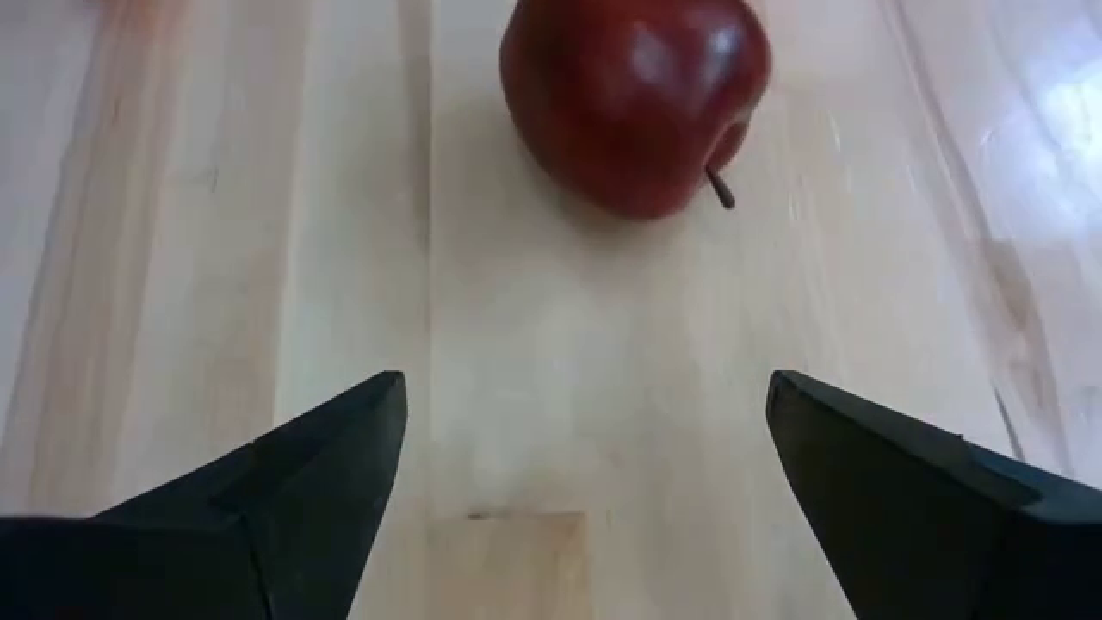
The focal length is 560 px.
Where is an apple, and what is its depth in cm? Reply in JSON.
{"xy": [637, 74], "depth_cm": 13.9}
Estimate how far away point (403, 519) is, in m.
0.156
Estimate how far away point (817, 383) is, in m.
0.099
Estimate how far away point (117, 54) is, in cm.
20.4
